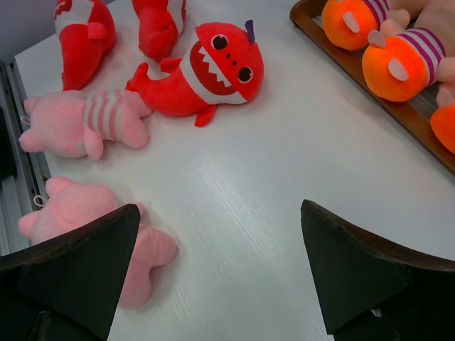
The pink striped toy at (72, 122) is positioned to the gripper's left.
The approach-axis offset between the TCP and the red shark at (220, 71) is 28.5 centimetres.
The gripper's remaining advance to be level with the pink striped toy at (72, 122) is 24.3 centimetres.
